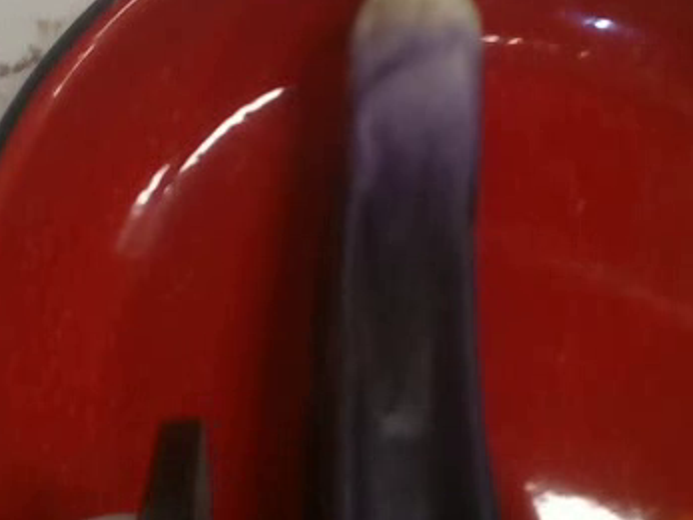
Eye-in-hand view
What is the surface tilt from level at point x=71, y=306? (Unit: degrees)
39°
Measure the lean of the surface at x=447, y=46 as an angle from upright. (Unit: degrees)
82°
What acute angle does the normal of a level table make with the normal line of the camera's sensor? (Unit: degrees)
20°
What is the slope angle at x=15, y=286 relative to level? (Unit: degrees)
61°
